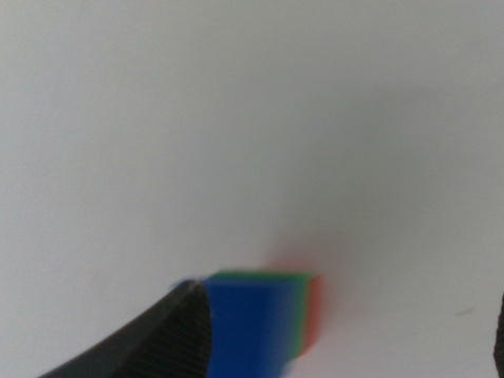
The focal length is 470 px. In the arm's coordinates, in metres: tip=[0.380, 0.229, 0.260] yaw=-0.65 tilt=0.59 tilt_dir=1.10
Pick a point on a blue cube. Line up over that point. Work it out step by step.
Blue cube: at (246, 319)
Going straight down, the gripper lands at: (375, 307)
Offset right in the picture ≈ -0.061 m
Offset up in the picture ≈ -0.005 m
Picture right, in the arm's axes = (cos(yaw), sin(yaw)) = (cos(-0.65), sin(-0.65)) = (0.796, -0.605)
Picture up, in the arm's axes = (-sin(yaw), cos(yaw)) = (0.605, 0.796)
Move = offset right × picture right + offset up × picture up = -0.061 × (0.796, -0.605) + (-0.005) × (0.605, 0.796) = (-0.052, 0.033) m
New position = tip + move = (0.380, 0.229) + (-0.052, 0.033) = (0.328, 0.262) m
Length of the move = √((-0.052)² + 0.033²) = 0.062 m
Already lined up (within 0.02 m)? 0.062 ≥ 0.02, so no
